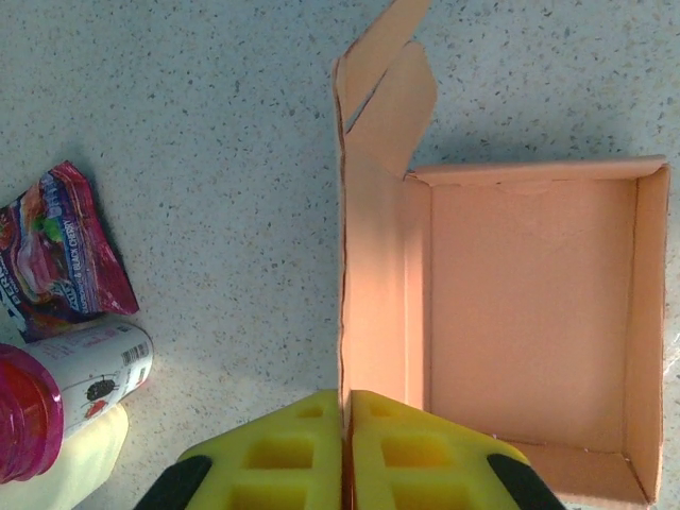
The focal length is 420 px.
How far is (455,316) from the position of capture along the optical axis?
230mm

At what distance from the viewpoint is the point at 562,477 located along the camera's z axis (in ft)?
0.64

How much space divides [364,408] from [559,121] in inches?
7.46

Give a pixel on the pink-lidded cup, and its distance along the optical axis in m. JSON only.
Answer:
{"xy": [58, 388], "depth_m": 0.266}

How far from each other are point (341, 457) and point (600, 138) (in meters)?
0.20

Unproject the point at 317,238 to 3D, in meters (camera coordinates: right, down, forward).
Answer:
(-0.016, -0.013, 0.270)

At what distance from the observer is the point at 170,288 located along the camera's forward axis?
329 millimetres

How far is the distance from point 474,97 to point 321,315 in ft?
0.53

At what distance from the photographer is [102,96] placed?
31.8 cm

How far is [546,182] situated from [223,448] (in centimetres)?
19.9

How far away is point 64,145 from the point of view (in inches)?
13.56

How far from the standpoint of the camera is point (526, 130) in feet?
0.69

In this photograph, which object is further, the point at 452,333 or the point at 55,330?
the point at 55,330

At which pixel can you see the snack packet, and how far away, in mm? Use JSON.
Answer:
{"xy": [64, 255], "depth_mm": 317}

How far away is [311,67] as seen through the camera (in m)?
0.25

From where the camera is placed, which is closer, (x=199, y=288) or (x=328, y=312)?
(x=328, y=312)

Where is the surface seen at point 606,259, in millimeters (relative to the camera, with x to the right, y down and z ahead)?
(130, 0, 203)

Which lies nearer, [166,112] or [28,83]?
[166,112]

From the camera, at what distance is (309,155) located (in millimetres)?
261
